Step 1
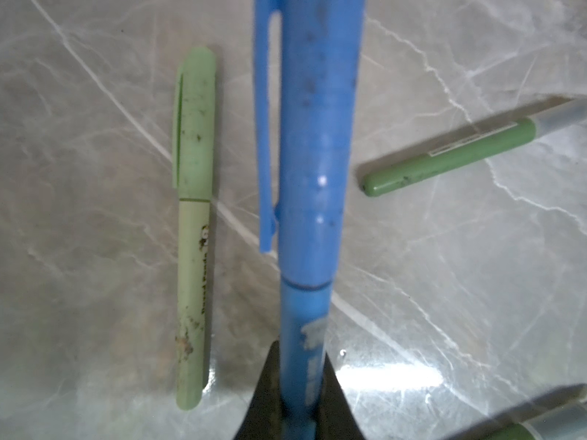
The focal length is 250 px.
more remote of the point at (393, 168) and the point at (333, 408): The point at (393, 168).
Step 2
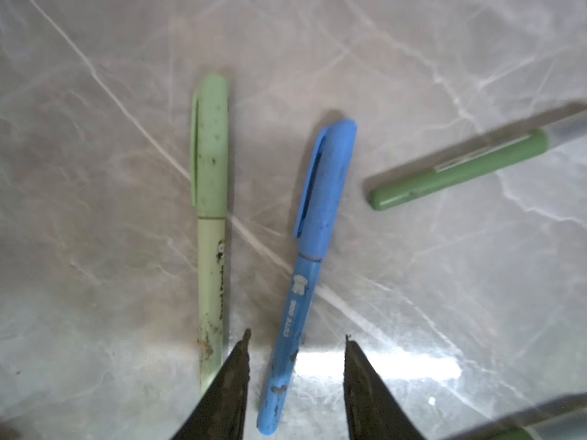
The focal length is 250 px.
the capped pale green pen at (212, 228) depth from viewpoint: 0.109m.
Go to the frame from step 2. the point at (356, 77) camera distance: 0.116m.
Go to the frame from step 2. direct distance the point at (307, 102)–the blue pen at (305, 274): 0.075m.
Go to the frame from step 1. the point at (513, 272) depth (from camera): 0.120m.
